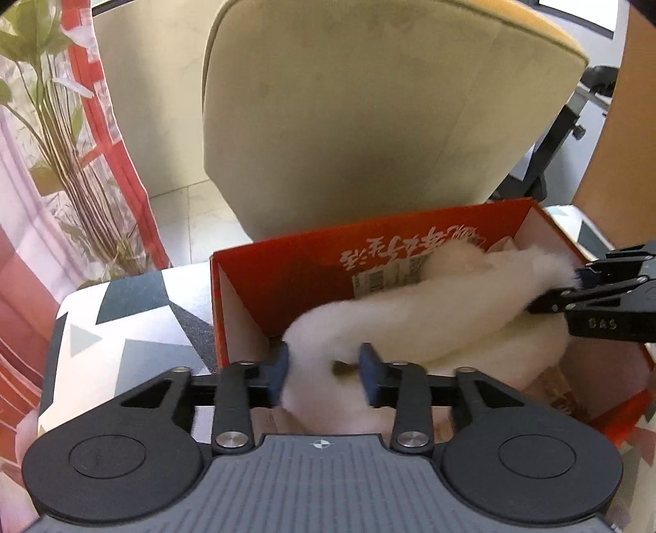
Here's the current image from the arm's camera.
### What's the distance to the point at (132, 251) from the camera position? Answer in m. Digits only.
0.546

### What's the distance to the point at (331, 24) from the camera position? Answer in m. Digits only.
0.146

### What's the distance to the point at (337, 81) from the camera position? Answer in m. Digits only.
0.193

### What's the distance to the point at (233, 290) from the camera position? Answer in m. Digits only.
0.216

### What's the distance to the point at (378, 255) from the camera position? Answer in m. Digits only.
0.240

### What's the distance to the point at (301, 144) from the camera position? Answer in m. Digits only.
0.251

